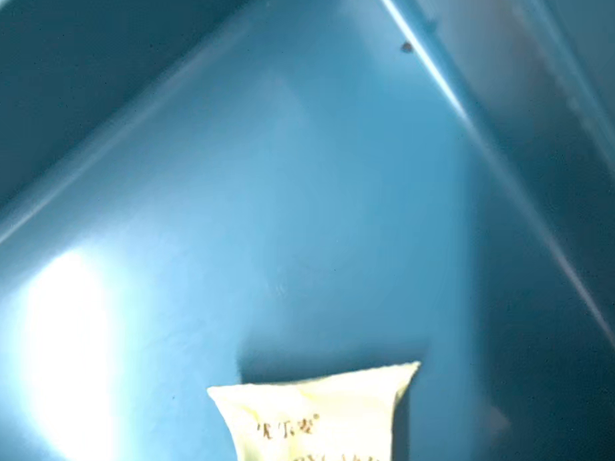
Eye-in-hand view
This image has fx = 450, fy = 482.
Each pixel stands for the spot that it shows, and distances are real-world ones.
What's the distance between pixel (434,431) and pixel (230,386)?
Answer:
65 mm.
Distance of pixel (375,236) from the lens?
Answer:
135 mm.
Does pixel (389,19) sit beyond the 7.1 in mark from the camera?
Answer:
Nope.
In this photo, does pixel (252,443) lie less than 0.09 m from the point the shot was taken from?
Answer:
Nope.
